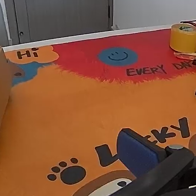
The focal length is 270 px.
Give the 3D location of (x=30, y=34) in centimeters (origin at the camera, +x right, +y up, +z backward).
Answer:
(-55.0, 52.1, -214.8)

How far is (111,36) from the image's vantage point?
737 mm

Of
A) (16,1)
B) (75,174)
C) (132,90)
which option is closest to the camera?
(75,174)

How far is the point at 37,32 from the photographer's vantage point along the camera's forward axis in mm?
2162

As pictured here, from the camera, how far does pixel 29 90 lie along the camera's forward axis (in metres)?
0.537

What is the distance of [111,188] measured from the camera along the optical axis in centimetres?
36.5

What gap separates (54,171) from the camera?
38.3 cm

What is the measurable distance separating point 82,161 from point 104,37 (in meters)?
0.413

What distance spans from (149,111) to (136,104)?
0.030 m

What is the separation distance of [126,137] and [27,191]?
10.71 inches

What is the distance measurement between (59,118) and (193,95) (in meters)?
0.270

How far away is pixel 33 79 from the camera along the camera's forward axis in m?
0.567

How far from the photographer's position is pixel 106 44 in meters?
0.694

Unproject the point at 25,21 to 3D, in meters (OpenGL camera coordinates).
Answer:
(-0.569, 0.614, -2.069)

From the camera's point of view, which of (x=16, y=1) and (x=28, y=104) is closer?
(x=28, y=104)

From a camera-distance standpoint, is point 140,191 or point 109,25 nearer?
point 140,191

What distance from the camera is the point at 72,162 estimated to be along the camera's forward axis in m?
0.399

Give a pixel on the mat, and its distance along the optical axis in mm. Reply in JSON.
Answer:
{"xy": [57, 115], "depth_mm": 479}
